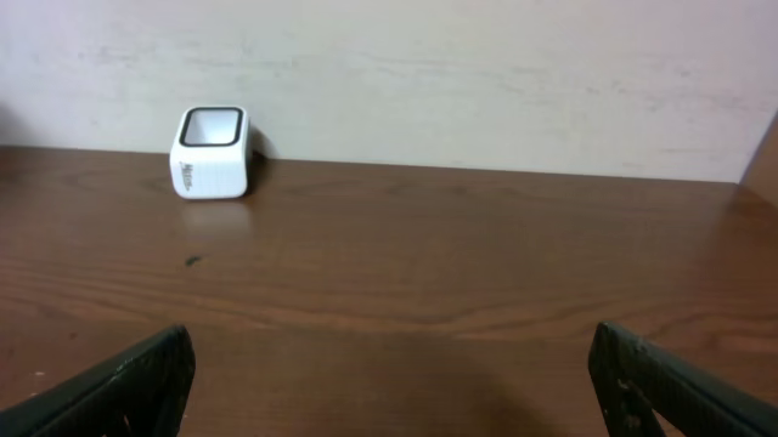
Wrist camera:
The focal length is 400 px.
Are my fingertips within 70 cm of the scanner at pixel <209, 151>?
Yes.

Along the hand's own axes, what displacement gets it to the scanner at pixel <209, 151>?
20.8 cm to the left, then 5.0 cm down, then 37.7 cm forward.

